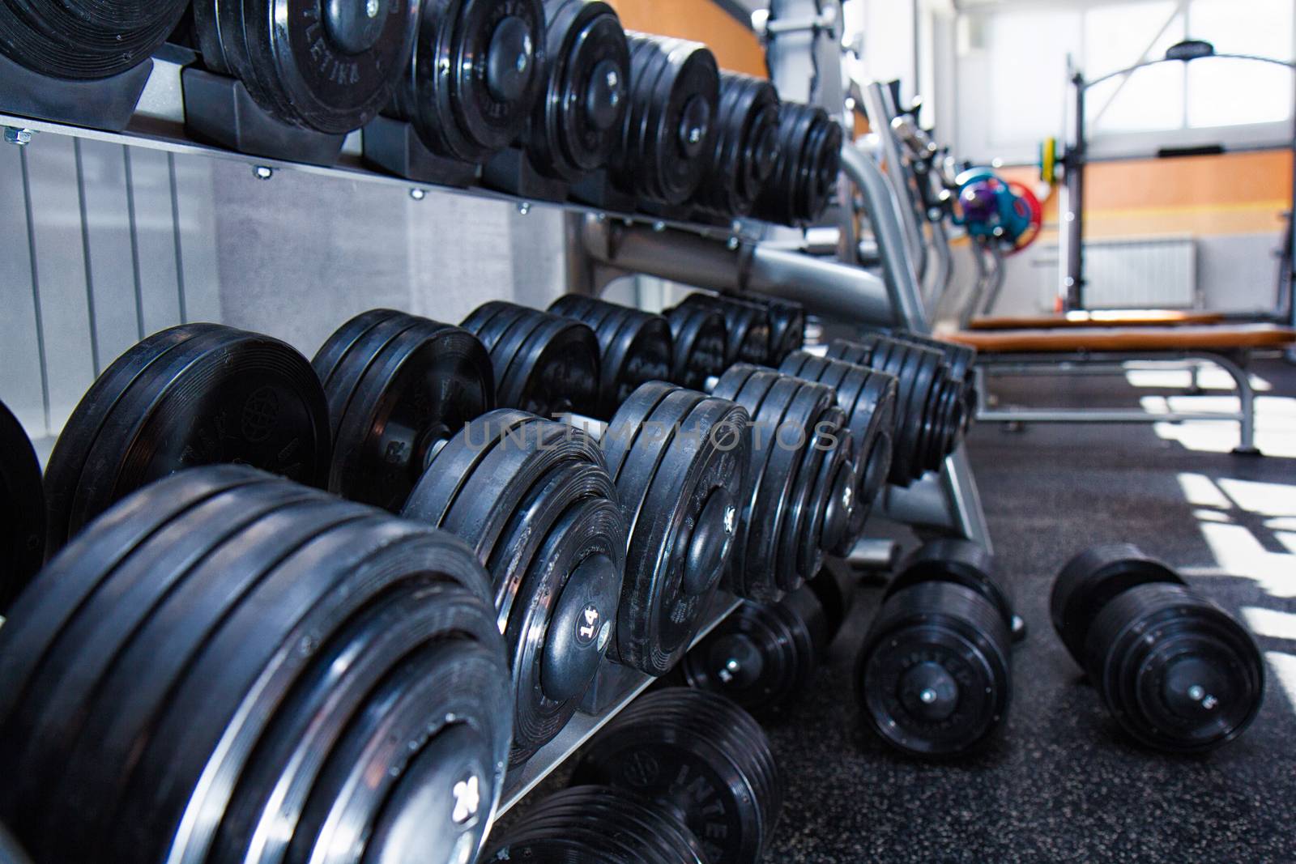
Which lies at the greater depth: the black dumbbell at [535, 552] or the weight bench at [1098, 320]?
weight bench

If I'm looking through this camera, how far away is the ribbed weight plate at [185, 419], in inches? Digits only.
36.5

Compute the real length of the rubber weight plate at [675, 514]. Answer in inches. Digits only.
8.6

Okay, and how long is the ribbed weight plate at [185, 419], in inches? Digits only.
7.7

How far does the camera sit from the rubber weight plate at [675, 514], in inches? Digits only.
38.8

